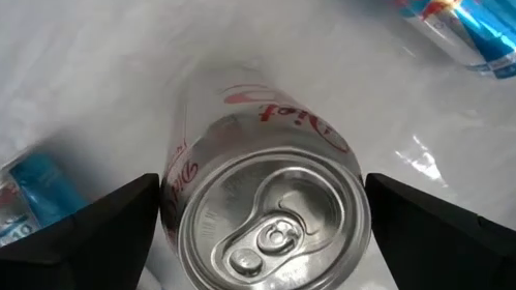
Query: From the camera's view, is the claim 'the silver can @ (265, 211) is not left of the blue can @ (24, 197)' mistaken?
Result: no
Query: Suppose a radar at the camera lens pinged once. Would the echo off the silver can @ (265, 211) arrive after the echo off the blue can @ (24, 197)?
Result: no
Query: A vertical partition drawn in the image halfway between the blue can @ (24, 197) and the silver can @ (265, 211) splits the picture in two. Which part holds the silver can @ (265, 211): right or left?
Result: right
